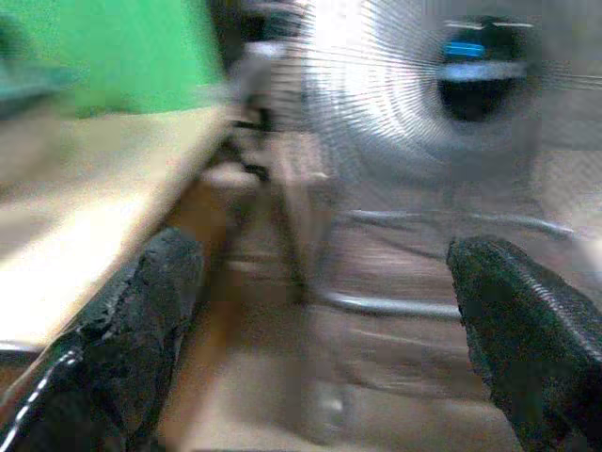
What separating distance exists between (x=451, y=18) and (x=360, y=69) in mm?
102

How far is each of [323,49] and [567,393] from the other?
437mm

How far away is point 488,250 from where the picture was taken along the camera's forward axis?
3.26 inches

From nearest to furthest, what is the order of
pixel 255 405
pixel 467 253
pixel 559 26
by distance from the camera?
1. pixel 467 253
2. pixel 559 26
3. pixel 255 405

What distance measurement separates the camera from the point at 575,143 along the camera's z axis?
0.403 m

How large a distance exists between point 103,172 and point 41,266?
0.428 ft

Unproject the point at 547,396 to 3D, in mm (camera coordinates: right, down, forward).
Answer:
(42, 30, 64)

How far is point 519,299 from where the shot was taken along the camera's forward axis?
0.071 meters

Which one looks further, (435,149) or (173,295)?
(435,149)

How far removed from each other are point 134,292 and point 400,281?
51.3 cm

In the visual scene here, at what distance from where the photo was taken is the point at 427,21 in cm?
39.1

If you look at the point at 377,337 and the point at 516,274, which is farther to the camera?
the point at 377,337

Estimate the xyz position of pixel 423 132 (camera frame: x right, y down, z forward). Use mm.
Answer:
(140, -101, 433)

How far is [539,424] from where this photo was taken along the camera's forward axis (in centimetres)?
6.7

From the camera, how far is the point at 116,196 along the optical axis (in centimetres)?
31.5

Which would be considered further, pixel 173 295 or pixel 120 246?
pixel 120 246

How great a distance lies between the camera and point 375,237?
0.630 metres

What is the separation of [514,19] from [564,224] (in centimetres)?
24.0

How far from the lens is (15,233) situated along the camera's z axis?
284 millimetres

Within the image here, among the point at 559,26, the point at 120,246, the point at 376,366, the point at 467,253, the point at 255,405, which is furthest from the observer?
the point at 255,405

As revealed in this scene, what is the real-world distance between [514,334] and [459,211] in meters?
0.490

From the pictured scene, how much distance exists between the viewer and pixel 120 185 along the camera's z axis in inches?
12.99

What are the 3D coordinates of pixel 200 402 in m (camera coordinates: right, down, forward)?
(-0.234, 0.423, 0.886)
